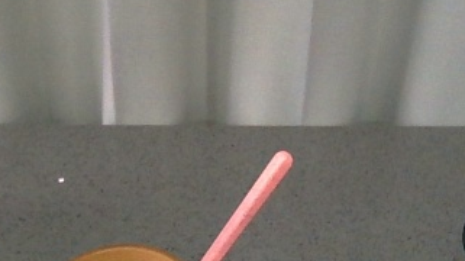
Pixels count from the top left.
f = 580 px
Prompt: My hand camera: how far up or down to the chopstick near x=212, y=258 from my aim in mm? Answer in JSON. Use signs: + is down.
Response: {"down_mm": 142}

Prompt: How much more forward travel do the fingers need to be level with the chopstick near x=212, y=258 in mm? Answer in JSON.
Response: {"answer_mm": 123}

